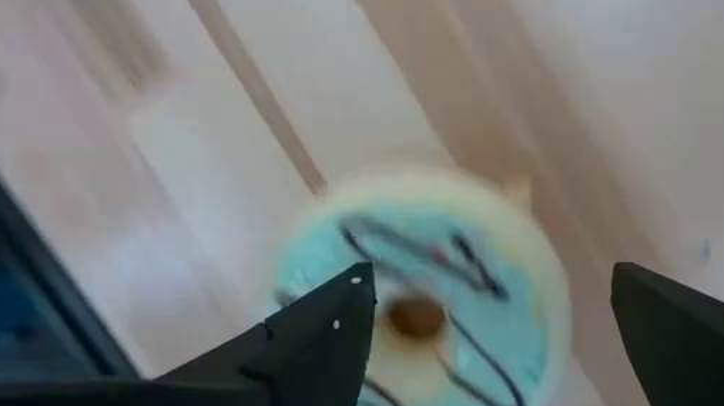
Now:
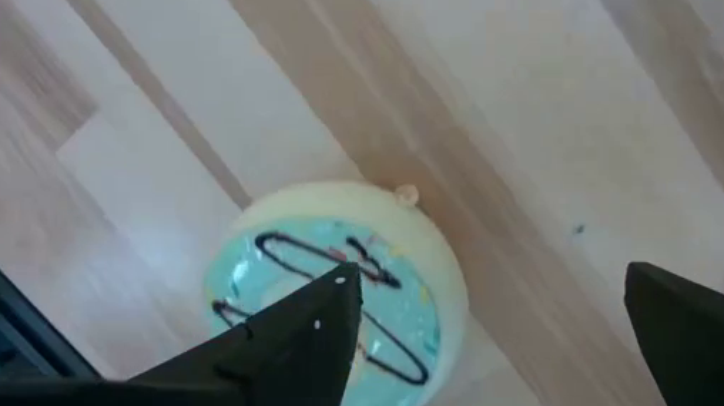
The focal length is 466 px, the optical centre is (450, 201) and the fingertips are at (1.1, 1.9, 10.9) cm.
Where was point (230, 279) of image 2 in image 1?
[300, 267]
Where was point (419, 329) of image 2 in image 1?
[523, 352]
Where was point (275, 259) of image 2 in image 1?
[362, 250]
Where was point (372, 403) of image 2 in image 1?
out of view
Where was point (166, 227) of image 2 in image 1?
[228, 203]
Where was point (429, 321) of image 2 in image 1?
[536, 343]
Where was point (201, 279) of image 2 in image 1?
[263, 264]
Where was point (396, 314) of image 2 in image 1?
[498, 330]
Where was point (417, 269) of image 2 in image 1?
[533, 281]
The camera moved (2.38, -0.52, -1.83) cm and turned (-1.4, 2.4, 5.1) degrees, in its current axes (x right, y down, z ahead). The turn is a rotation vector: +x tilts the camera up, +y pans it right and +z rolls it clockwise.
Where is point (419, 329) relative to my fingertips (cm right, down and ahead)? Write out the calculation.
Same point in image 1: (523, 352)
Lens distortion: small
Corrected for the turn = (523, 352) rotated by (1.4, -2.4, -5.1) degrees = (515, 333)
Parallax in x = 515 - 419 = 96 px
Pixels from centre = 515 - 450 = 65 px
Depth = (focal length · move right - pixels from centre · move ahead) / parallax = (466 · 2.38 - 65 · (-1.83)) / 96 = (1109.08 - (-118.95)) / 96 = 1228.03 / 96 = 12.8 cm
Right of the camera = (x - centre x) · depth / focal length = (419 - 450) · 12.8 / 466 = -0.9 cm
Down from the camera = (y - centre y) · depth / focal length = (329 - 201) · 12.8 / 466 = 3.5 cm
From the fingertips = (right, down, depth) - fingertips = (-0.9, 3.5, 12.8) - (1.1, 1.9, 10.9) = (-2.0, 1.6, 1.9) cm
Would the fingertips close on that exact spot? no
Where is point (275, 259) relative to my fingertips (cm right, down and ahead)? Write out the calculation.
Same point in image 1: (362, 250)
Lens distortion: small
Corrected for the turn = (362, 250) rotated by (1.4, -2.4, -5.1) degrees = (346, 247)
Parallax in x = 346 - 275 = 71 px
Pixels from centre = 346 - 450 = -104 px
Depth = (focal length · move right - pixels from centre · move ahead) / parallax = (466 · 2.38 - (-104) · (-1.83)) / 71 = (1109.08 - 190.32) / 71 = 918.76 / 71 = 12.9 cm
Right of the camera = (x - centre x) · depth / focal length = (275 - 450) · 12.9 / 466 = -4.8 cm
Down from the camera = (y - centre y) · depth / focal length = (259 - 201) · 12.9 / 466 = 1.6 cm
From the fingertips = (right, down, depth) - fingertips = (-4.8, 1.6, 12.9) - (1.1, 1.9, 10.9) = (-5.9, -0.3, 2.0) cm
Would the fingertips close on that exact spot? no
